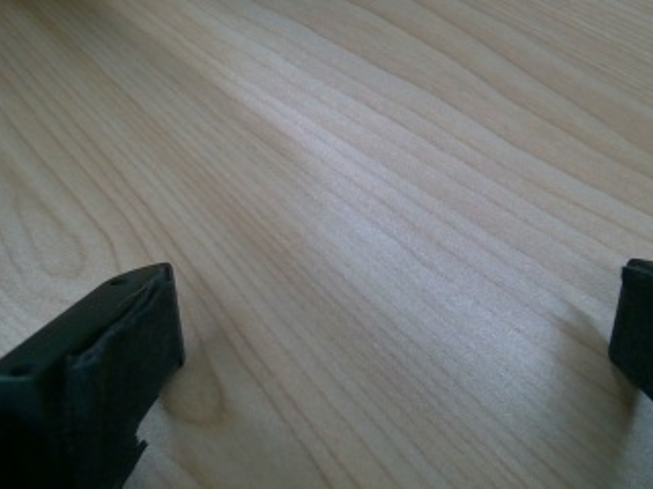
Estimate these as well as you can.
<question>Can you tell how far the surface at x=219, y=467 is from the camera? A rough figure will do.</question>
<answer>about 9cm</answer>
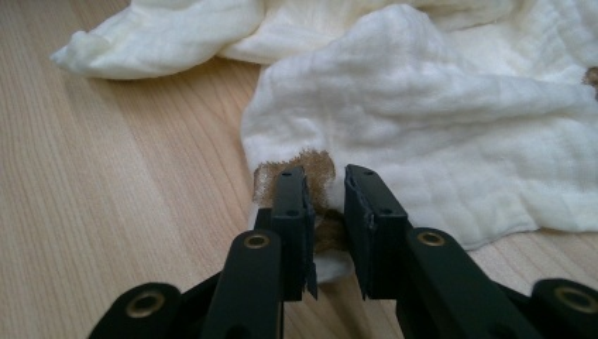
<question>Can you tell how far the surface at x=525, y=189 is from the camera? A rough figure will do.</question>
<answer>about 11cm</answer>
